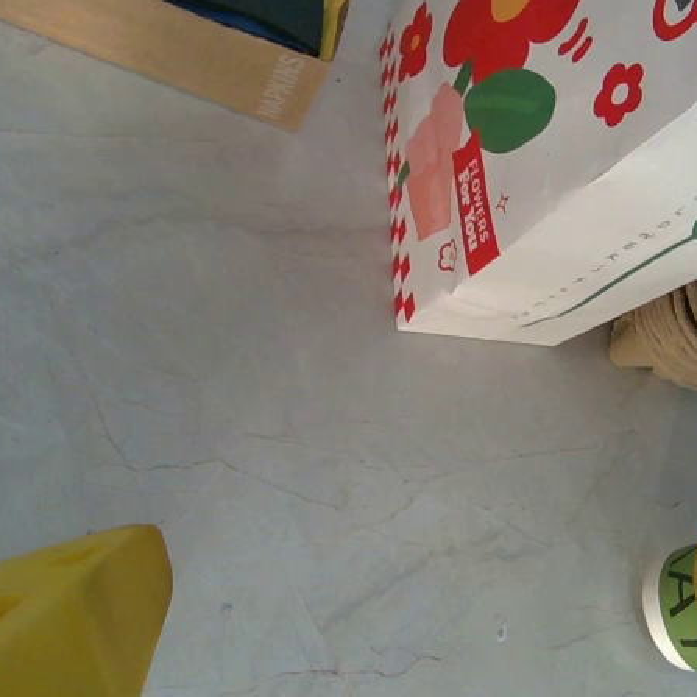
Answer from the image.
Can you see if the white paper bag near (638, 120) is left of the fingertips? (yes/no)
No
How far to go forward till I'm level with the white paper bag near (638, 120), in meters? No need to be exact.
About 0.14 meters along the axis.
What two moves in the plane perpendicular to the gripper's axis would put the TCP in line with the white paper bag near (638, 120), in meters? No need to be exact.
Move 0.07 meters to the right and 0.05 meters up.
